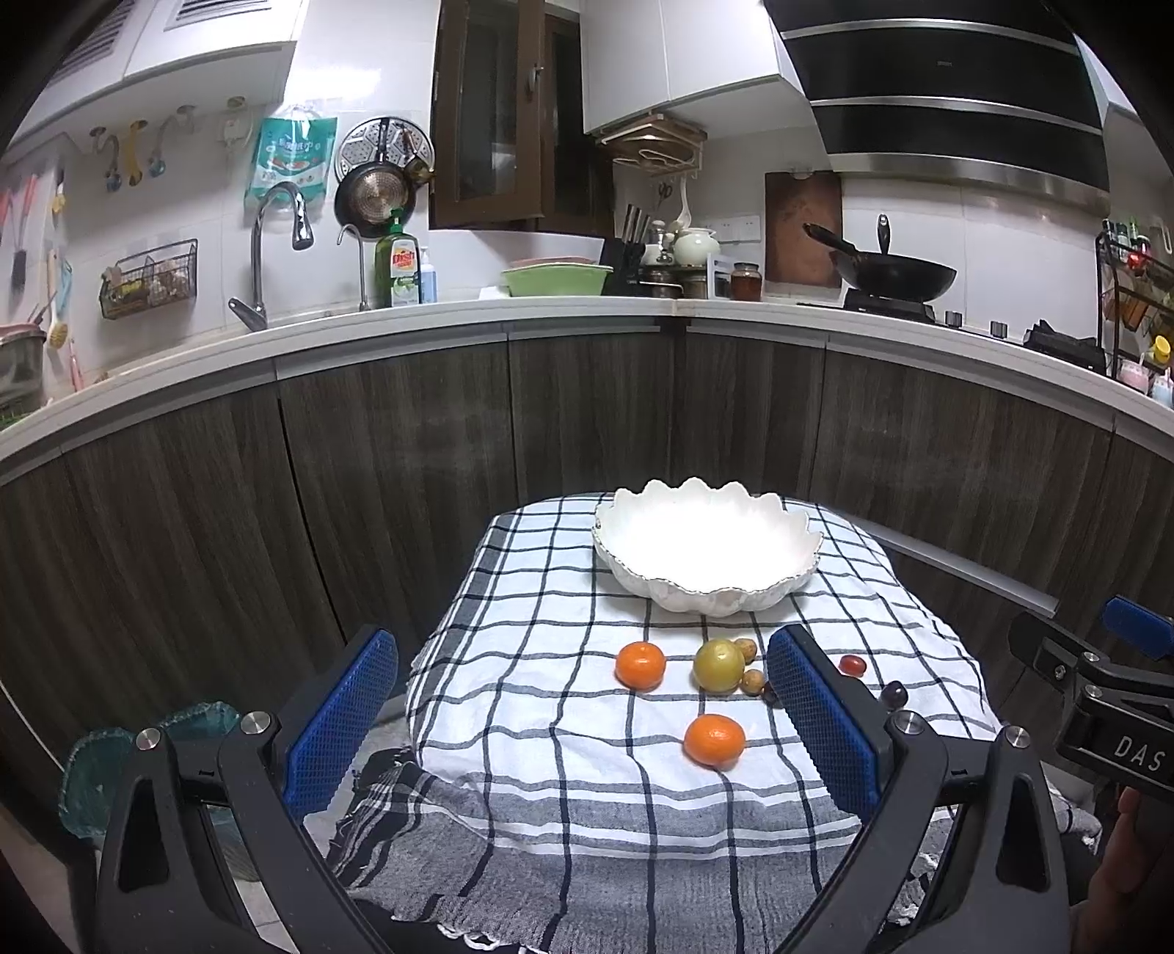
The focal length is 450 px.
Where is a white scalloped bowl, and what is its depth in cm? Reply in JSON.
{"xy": [695, 548], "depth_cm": 60.0}
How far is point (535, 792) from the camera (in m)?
0.273
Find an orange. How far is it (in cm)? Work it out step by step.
Location: (637, 664)
Endpoints: (615, 662), (665, 669)
Size in pixels = sqrt((665 - 615)^2 + (669 - 662)^2) = 50 px
Actual size: about 4.4 cm
Distance from the camera = focal length * actual size / size in pixels = 450 * 4.4 / 50 = 39.6 cm
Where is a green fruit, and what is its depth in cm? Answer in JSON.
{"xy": [719, 664], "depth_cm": 35.6}
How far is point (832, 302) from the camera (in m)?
1.118
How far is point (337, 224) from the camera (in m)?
0.880
